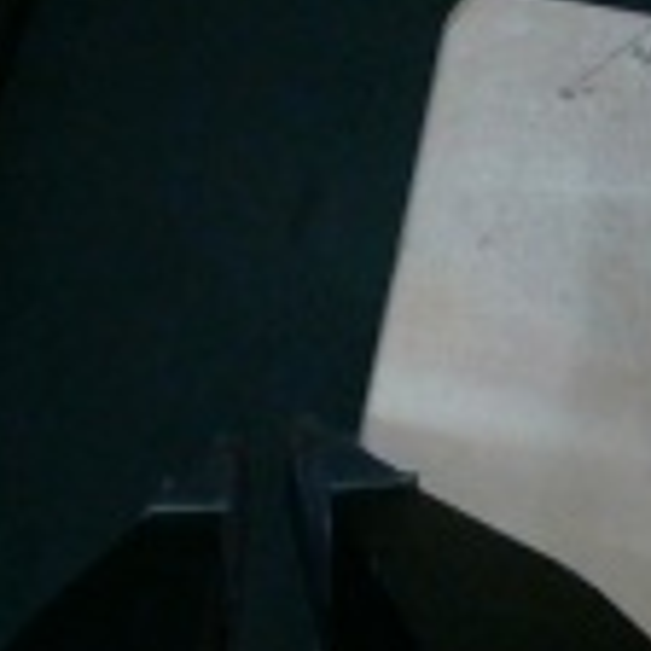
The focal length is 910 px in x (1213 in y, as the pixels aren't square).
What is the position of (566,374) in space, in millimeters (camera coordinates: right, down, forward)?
(38, 6, 146)

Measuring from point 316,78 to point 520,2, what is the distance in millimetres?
130

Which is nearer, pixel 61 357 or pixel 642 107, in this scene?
pixel 642 107

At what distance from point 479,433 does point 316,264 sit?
13.2 centimetres

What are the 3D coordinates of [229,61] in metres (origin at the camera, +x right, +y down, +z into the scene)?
(-0.031, -0.064, 0.292)

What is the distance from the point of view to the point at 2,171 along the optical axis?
294 mm

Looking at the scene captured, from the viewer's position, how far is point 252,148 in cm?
28.4

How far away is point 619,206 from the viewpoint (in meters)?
0.152

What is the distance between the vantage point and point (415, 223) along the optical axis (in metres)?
0.155

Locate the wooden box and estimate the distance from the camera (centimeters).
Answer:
(642, 334), 14.7 centimeters

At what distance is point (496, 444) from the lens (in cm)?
14.5

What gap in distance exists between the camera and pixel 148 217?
0.283 m

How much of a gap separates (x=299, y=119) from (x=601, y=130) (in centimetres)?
14.2

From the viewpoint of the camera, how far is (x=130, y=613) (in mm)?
90

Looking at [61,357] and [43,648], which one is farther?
[61,357]

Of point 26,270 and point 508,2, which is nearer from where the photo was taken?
point 508,2

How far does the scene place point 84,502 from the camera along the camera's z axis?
26.4 cm

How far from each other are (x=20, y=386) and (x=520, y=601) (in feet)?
0.717
